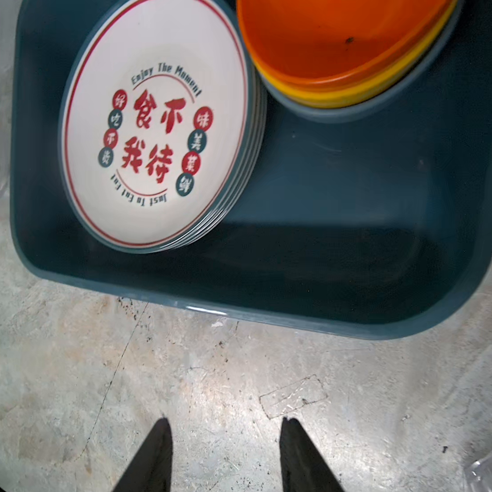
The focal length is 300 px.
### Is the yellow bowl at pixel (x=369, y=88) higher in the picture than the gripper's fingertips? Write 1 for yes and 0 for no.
1

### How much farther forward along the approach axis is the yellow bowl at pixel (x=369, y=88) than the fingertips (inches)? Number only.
4.6

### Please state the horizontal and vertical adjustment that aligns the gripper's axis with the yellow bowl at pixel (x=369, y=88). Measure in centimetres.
7.7 to the right; 9.3 up

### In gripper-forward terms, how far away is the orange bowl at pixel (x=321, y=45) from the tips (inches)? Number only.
6.2

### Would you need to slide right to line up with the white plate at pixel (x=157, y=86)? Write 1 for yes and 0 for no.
0

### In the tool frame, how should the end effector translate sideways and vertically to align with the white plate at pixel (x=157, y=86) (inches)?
2.1 to the left; 3.9 up

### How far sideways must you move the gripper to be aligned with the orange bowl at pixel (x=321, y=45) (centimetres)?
6.1 to the right

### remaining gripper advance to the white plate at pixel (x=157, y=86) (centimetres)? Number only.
23.1

